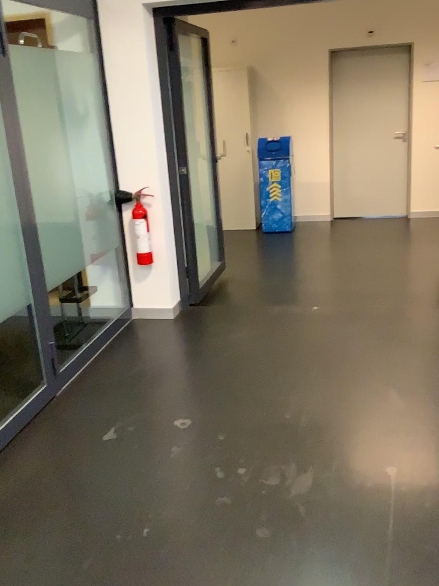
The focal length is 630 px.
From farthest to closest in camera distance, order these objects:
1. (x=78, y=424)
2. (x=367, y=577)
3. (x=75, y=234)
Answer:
(x=75, y=234), (x=78, y=424), (x=367, y=577)

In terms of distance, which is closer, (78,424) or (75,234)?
(78,424)

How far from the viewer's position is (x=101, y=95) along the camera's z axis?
160 inches

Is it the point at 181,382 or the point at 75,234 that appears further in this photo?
the point at 75,234

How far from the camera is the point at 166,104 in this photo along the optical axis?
413 cm

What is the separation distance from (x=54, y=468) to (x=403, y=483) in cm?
143

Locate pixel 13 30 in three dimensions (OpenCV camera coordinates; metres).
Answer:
(-1.25, -1.58, 3.77)

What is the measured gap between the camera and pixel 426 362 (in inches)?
134

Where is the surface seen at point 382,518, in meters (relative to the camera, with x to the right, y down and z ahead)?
(0.57, 0.79, 2.22)

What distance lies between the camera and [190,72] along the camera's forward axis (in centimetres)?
477

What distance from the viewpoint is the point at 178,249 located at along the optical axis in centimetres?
443

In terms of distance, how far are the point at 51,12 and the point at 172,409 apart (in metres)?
2.65

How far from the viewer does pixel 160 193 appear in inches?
165

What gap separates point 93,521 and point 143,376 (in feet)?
4.17

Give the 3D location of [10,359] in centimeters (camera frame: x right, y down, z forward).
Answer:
(-128, 40, 389)

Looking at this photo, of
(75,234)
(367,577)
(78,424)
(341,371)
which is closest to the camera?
(367,577)

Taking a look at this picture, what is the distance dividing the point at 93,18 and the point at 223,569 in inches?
130

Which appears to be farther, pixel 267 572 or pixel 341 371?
pixel 341 371

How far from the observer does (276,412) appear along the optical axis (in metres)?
3.03

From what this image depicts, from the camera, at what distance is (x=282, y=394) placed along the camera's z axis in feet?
10.5

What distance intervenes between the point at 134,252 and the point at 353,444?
7.33ft

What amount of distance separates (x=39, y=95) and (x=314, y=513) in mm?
2965

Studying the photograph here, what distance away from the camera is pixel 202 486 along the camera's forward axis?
2.50 metres
